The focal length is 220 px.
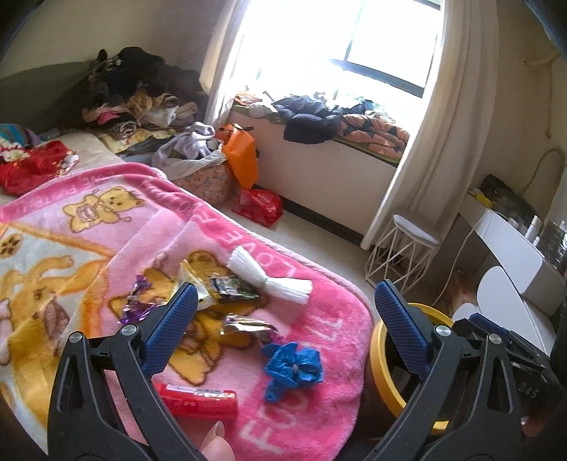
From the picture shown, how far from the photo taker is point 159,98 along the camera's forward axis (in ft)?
3.877

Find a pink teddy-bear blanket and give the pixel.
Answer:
[301,418]

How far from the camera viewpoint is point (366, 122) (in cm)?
126.1

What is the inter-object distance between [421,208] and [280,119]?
117.5 cm

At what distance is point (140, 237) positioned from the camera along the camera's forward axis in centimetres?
31.7

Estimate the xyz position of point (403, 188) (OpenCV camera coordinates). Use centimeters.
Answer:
(69.6, -21.6, 111.5)

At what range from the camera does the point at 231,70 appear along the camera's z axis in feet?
4.581

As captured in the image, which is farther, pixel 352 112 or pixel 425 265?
pixel 352 112

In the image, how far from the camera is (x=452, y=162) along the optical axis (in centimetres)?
98.4

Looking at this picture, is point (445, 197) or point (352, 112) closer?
point (445, 197)

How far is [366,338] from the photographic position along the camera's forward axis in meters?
0.316

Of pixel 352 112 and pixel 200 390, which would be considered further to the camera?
pixel 352 112

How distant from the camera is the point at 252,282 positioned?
1.083 ft

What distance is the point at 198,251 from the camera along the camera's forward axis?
351 millimetres

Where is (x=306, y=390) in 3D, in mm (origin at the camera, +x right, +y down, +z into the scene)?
(28, 197, 206)

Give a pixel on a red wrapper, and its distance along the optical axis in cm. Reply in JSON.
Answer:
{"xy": [198, 399], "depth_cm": 14.2}

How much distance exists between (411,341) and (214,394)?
18.4 centimetres

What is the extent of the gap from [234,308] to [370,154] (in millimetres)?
1332

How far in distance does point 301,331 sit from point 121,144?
156.3 centimetres

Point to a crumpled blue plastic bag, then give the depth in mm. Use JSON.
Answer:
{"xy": [292, 369], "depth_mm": 211}
